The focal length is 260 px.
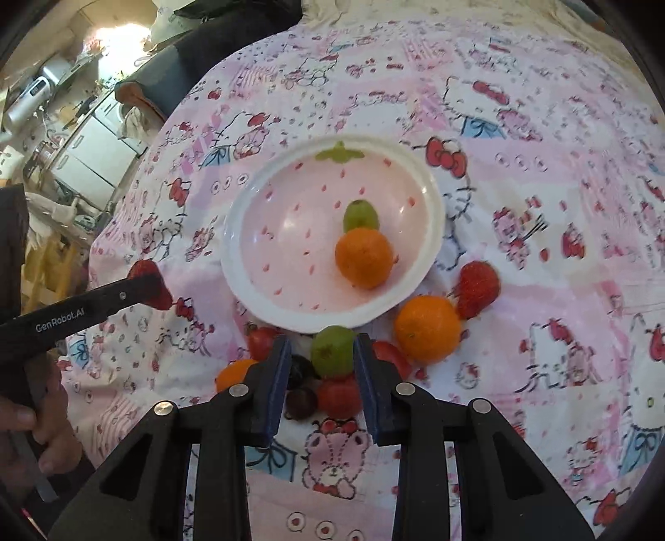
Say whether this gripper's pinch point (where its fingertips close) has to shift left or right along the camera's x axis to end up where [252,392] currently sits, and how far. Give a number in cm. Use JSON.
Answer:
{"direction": "left", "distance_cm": 2.4}

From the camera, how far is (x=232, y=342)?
21.3 cm

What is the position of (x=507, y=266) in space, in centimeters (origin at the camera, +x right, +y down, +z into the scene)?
(14.1, -0.8, 15.8)

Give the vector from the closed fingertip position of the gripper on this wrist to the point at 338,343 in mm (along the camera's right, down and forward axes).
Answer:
(9, 3, 19)

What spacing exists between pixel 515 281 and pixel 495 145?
136mm

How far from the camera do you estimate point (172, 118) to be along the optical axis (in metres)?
0.349

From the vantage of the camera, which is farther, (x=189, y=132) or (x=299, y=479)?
(x=189, y=132)

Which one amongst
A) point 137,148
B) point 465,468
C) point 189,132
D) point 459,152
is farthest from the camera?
point 137,148

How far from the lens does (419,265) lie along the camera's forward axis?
0.170 m

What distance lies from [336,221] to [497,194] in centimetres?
14.8

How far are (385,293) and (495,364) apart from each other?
93 mm

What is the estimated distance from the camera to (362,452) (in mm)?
140

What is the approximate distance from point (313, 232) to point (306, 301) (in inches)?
2.66

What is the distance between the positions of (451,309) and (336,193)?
0.513 feet

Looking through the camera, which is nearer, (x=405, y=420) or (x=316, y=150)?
(x=405, y=420)

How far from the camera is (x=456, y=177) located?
0.628ft

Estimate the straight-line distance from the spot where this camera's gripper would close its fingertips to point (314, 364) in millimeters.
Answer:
30

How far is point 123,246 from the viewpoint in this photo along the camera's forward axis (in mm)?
312

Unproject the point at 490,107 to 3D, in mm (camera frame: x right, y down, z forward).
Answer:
(193, -193, 198)

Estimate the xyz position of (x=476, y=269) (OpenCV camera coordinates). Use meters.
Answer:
(0.100, -0.005, 0.145)

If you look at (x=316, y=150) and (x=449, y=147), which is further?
(x=316, y=150)

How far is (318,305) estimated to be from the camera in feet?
0.650

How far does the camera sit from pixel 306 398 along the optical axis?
0.520ft

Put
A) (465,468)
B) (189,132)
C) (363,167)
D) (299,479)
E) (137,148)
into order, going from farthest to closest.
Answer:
1. (137,148)
2. (189,132)
3. (363,167)
4. (299,479)
5. (465,468)

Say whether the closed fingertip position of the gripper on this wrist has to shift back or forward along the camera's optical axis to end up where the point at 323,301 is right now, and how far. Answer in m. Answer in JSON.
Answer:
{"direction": "forward", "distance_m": 0.070}

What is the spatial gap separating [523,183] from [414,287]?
0.144 metres

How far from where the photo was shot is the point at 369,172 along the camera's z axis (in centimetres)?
23.3
